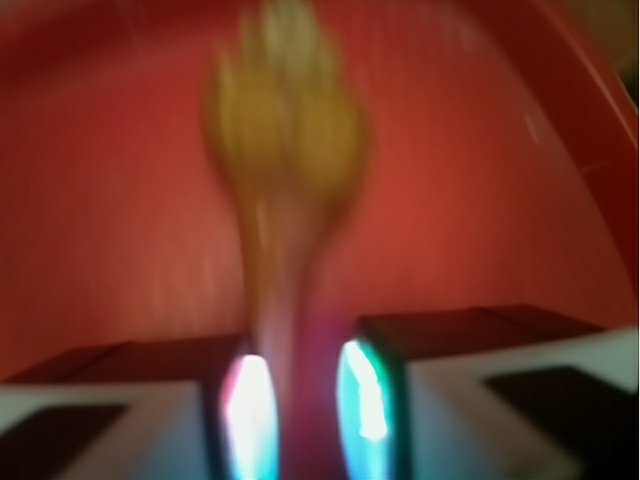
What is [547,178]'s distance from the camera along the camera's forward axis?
8.7 cm

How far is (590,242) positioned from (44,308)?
0.14 m

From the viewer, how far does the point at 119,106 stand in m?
0.08

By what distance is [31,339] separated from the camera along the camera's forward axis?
6.6 cm

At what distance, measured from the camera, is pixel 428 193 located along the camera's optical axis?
0.08 meters

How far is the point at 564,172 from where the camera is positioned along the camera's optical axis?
3.47 inches

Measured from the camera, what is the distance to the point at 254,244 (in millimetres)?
73

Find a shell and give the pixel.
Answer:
(284, 130)

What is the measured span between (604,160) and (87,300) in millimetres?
133

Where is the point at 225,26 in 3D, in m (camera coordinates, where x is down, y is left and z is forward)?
(-0.058, 0.021, 0.085)

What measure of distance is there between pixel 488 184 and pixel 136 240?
88 millimetres

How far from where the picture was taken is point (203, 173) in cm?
7.7

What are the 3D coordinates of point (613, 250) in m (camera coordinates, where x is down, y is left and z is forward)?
(0.002, -0.088, 0.086)

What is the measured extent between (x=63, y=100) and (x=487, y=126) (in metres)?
0.11

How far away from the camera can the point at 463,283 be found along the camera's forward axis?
0.08 m
